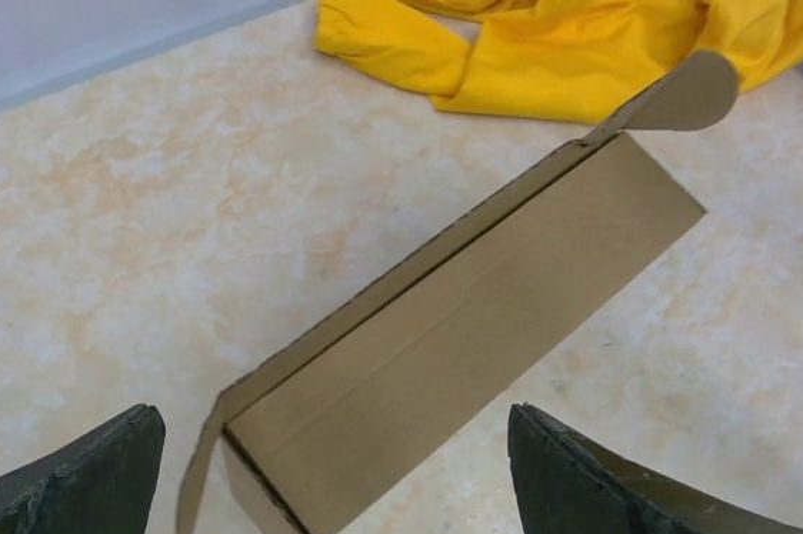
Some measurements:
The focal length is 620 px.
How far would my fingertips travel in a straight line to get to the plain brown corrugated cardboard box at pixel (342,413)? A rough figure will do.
10 cm
